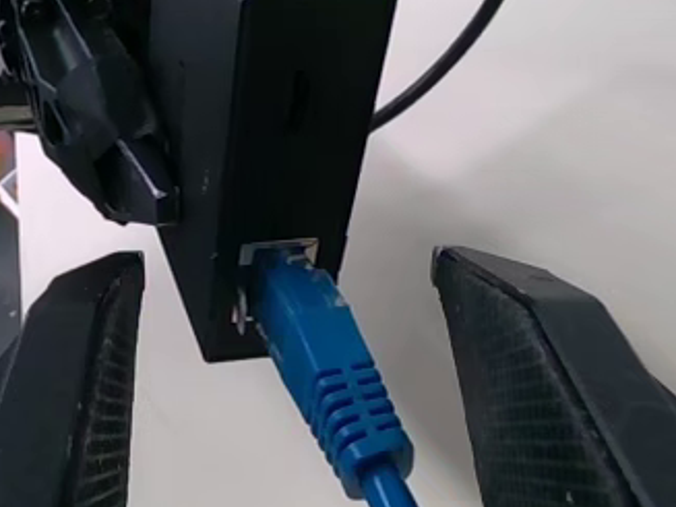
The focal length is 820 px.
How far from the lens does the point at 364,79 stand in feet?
0.336

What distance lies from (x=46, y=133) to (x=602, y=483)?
0.119 metres

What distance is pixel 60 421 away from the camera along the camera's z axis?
0.064 metres

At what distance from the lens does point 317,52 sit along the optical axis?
98mm

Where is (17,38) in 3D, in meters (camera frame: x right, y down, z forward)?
(-0.073, -0.049, 0.175)

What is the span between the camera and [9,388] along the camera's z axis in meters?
0.068

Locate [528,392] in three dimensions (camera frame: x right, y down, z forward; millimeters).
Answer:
(18, 13, 82)

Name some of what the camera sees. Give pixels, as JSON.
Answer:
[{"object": "blue Ethernet cable", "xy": [335, 390]}]

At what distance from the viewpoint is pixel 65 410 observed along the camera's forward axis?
2.58 inches

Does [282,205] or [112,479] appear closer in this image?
[112,479]

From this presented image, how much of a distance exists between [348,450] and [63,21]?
10.9 cm

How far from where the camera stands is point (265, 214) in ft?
0.360

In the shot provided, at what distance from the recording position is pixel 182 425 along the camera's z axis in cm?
27.5

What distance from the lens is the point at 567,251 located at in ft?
0.861

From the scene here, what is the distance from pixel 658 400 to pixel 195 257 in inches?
2.67

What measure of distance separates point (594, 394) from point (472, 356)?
36 mm

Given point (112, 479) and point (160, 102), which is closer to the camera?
point (112, 479)
